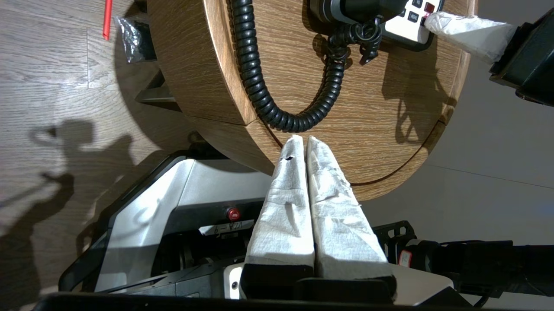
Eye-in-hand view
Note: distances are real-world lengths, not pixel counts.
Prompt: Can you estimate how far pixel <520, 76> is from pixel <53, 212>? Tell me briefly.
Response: Straight-line distance, pixel <53, 212> to pixel <520, 76>: 884 mm.

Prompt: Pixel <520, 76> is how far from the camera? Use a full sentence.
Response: Pixel <520, 76> sits 224 mm from the camera.

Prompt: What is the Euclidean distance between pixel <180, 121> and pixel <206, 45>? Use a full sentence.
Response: The straight-line distance between pixel <180, 121> and pixel <206, 45> is 636 mm.

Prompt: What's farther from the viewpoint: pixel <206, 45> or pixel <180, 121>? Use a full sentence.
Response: Of pixel <206, 45> and pixel <180, 121>, the one farther from the camera is pixel <180, 121>.

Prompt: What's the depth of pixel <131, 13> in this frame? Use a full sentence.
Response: Measured from the camera, pixel <131, 13> is 669 mm away.

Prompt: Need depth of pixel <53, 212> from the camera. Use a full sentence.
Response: Measured from the camera, pixel <53, 212> is 673 mm away.

